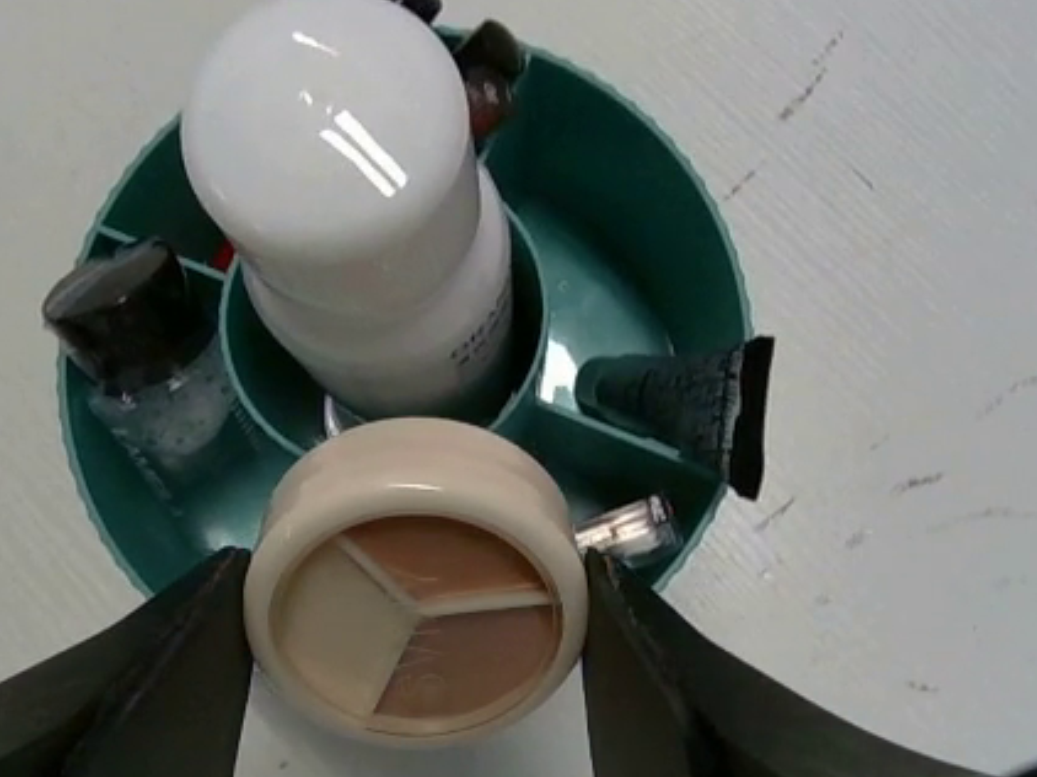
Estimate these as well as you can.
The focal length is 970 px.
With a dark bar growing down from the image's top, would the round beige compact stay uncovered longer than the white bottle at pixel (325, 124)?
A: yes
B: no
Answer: A
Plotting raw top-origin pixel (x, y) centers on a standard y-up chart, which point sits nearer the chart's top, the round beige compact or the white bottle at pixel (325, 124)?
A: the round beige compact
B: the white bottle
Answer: A
